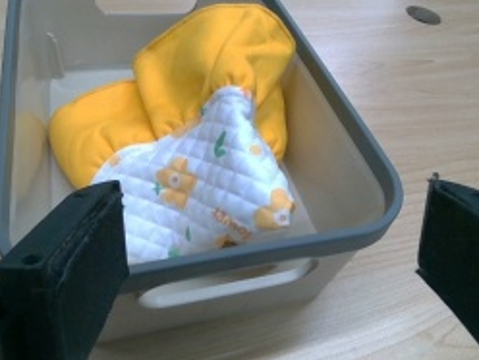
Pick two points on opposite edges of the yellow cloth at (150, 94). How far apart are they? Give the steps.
Real size ≈ 15.7 cm
Endpoints: (61, 108), (281, 76)
Size in the image = √((281 - 61)² + (108 - 76)²) = 222 px
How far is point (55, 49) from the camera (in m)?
0.342
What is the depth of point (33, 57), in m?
0.310
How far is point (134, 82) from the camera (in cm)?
31.2
